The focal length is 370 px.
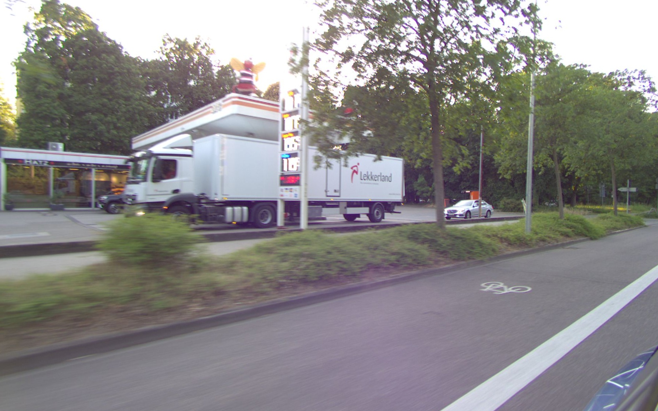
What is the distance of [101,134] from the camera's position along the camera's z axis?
39020 mm

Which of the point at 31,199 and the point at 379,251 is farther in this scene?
the point at 31,199

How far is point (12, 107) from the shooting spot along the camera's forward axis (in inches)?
2388

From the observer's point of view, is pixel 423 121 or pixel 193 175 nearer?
pixel 423 121

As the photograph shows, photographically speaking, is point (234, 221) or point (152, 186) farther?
point (234, 221)

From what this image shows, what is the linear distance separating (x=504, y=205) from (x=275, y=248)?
36.5 meters

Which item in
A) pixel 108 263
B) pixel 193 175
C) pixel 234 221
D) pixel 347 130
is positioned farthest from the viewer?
pixel 234 221

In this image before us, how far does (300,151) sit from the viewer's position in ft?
42.1

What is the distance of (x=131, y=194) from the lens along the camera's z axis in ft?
43.5

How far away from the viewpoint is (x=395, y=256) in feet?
24.9

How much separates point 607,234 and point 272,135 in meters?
16.0

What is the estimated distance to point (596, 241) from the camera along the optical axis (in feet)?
45.5

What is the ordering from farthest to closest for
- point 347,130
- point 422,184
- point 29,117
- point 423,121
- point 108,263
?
point 422,184
point 29,117
point 423,121
point 347,130
point 108,263

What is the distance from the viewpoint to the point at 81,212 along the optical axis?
2493 centimetres

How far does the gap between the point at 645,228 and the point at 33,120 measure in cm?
4975

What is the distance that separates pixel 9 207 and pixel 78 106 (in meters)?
17.9

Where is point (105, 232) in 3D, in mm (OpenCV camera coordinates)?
(-3321, 393, 5419)

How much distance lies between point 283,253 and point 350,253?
130 cm

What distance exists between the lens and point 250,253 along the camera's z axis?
6.79 metres

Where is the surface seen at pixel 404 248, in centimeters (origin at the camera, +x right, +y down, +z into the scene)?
(161, 89, 783)

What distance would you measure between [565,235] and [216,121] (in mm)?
14903

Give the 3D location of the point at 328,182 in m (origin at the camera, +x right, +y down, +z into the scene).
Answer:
(-0.03, -1.12, 18.18)

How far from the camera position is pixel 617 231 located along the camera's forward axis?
17.8 meters
